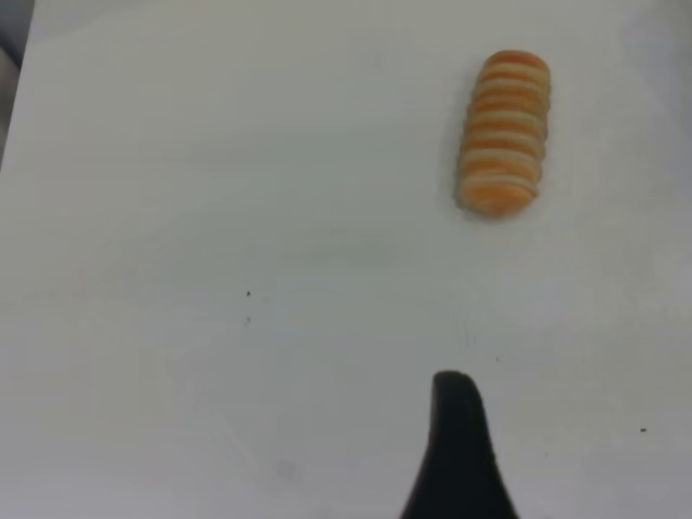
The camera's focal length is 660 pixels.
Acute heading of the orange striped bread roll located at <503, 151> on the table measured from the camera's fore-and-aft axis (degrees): 17
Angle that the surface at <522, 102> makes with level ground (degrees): 10
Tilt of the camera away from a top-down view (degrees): 24
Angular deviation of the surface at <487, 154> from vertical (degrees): 72
